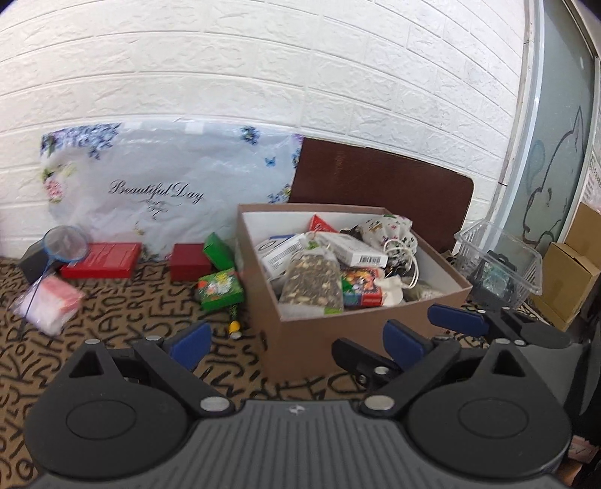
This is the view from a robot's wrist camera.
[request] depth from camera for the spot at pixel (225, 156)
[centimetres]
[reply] 44.1
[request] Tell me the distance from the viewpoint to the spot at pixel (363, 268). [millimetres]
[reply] 398
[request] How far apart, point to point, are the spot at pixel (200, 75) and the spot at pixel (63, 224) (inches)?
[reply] 15.4
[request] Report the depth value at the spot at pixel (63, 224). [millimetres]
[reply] 412
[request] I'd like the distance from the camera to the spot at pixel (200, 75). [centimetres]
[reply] 38.1
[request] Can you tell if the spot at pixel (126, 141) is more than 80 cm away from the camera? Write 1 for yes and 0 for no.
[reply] 0
